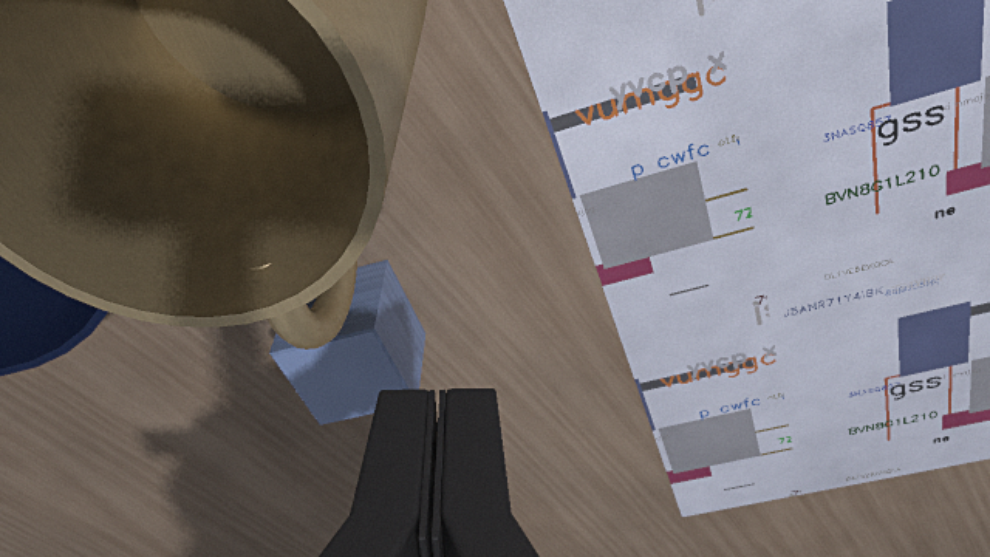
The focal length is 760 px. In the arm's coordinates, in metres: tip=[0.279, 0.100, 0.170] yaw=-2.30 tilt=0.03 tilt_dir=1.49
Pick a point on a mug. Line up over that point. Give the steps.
Mug: pixel (201, 152)
Where the gripper would land: (464, 133)
Gap right in the picture ≈ -0.071 m
Gap up in the picture ≈ 0.014 m (measured parallel to the ground, though from here the point appears below the landing spot)
Picture right, in the arm's axes = (cos(yaw), sin(yaw)) = (cos(-2.30), sin(-2.30)) = (-0.666, -0.746)
Picture up, in the arm's axes = (-sin(yaw), cos(yaw)) = (0.746, -0.666)
Move = gap right × picture right + gap up × picture up = -0.071 × (-0.666, -0.746) + 0.014 × (0.746, -0.666) = (0.058, 0.044) m
New position = tip + move = (0.279, 0.100) + (0.058, 0.044) = (0.337, 0.144) m
Distance to move = √(0.058² + 0.044²) = 0.073 m
Lined up already (within 0.02 m)? 0.073 ≥ 0.02, so no
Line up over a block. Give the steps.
Block: pixel (359, 351)
Where the gripper would land: (464, 133)
Gap right in the picture ≈ -0.036 m
Gap up in the picture ≈ -0.062 m
Picture right, in the arm's axes = (cos(yaw), sin(yaw)) = (cos(-2.30), sin(-2.30)) = (-0.666, -0.746)
Picture up, in the arm's axes = (-sin(yaw), cos(yaw)) = (0.746, -0.666)
Move = gap right × picture right + gap up × picture up = -0.036 × (-0.666, -0.746) + (-0.062) × (0.746, -0.666) = (-0.022, 0.068) m
New position = tip + move = (0.279, 0.100) + (-0.022, 0.068) = (0.257, 0.168) m
Distance to move = √((-0.022)² + 0.068²) = 0.071 m
Lined up already (within 0.02 m)? 0.071 ≥ 0.02, so no
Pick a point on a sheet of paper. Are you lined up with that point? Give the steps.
Sheet of paper: pixel (783, 226)
Where the gripper would land: (464, 133)
Gap right in the picture ≈ 0.113 m
Gap up in the picture ≈ -0.037 m
Picture right, in the arm's axes = (cos(yaw), sin(yaw)) = (cos(-2.30), sin(-2.30)) = (-0.666, -0.746)
Picture up, in the arm's axes = (-sin(yaw), cos(yaw)) = (0.746, -0.666)
Move = gap right × picture right + gap up × picture up = 0.113 × (-0.666, -0.746) + (-0.037) × (0.746, -0.666) = (-0.103, -0.060) m
New position = tip + move = (0.279, 0.100) + (-0.103, -0.060) = (0.176, 0.040) m
Distance to move = √((-0.103)² + (-0.060)²) = 0.119 m
Lined up (within 0.02 m)? 0.119 ≥ 0.02, so no
